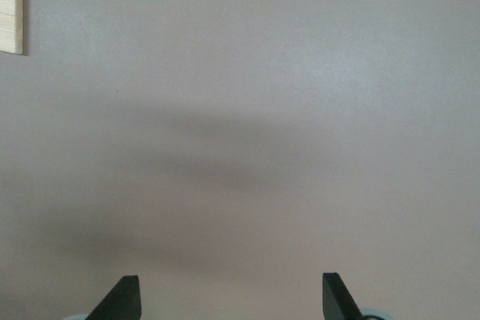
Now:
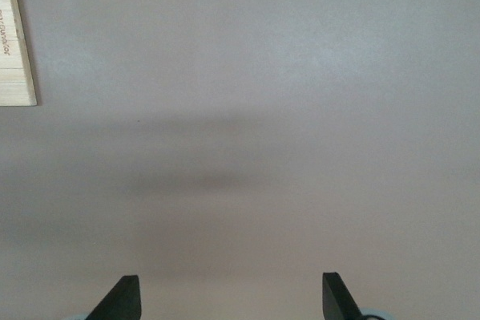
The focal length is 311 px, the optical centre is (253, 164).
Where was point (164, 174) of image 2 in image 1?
[133, 148]
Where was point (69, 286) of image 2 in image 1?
[19, 239]
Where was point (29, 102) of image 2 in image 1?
[14, 50]
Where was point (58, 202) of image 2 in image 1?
[25, 154]
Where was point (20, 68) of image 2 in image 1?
[12, 15]
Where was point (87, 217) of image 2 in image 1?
[51, 175]
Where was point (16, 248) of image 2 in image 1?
out of view
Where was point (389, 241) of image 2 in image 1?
[338, 258]
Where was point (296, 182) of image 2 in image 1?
[258, 182]
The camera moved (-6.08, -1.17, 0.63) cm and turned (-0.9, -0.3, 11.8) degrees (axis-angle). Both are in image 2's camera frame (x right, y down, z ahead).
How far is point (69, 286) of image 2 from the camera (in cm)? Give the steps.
In image 1: (19, 239)
Lens distortion: small
With the camera's turn undone = (19, 239) rotated by (0.9, 0.3, -11.8) degrees = (42, 279)
Parallax in x = 42 − 69 = -27 px
Pixels from centre = 42 − 253 = -211 px
Depth = (focal length × move right − pixels from centre × move ahead) ÷ parallax = (311 × (-6.08) − (-211) × 0.63) ÷ (-27) = (-1890.88 − (-132.93)) ÷ (-27) = -1757.95 ÷ (-27) = 65.1 cm
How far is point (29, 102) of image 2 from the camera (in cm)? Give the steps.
In image 1: (14, 50)
Lens distortion: small
With the camera's turn undone = (14, 50) rotated by (0.9, 0.3, -11.8) degrees = (-3, 96)
Parallax in x = -3 − 29 = -32 px
Pixels from centre = -3 − 253 = -256 px
Depth = (focal length × move right − pixels from centre × move ahead) ÷ parallax = (311 × (-6.08) − (-256) × 0.63) ÷ (-32) = (-1890.88 − (-161.28)) ÷ (-32) = -1729.6 ÷ (-32) = 54.0 cm
